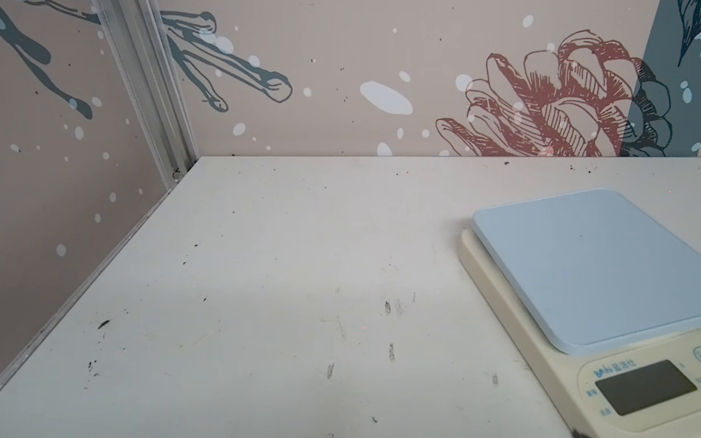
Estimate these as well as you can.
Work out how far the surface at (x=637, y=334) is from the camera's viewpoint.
~200 mm
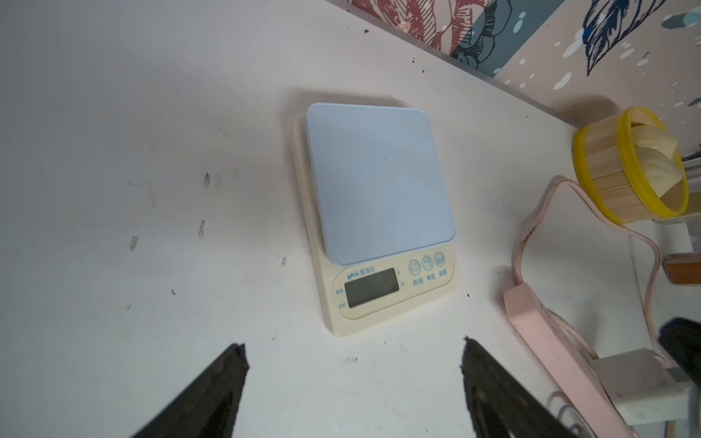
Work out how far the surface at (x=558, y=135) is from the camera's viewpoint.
~396 mm
